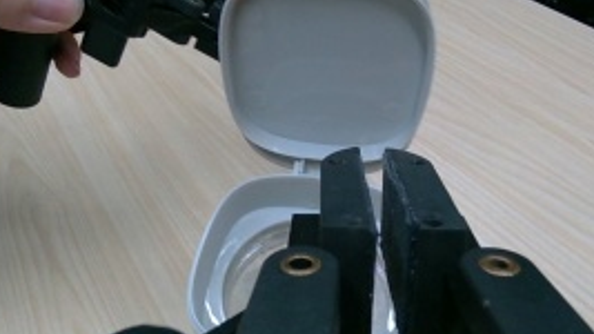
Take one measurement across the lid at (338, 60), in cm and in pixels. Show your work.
Actual span: about 7.8 cm
Edges: (221, 60), (432, 60)
Apparent span = 432 - 221 = 211 px
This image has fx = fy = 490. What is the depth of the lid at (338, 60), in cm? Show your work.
Distance from the camera = focal length * actual span / apparent span = 490 * 7.8 / 211 = 18.1 cm
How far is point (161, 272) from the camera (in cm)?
27.3
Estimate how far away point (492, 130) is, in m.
0.376
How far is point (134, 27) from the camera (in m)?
0.190
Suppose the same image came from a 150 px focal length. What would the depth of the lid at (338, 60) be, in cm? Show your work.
Distance from the camera = focal length * actual span / apparent span = 150 * 7.8 / 211 = 5.5 cm
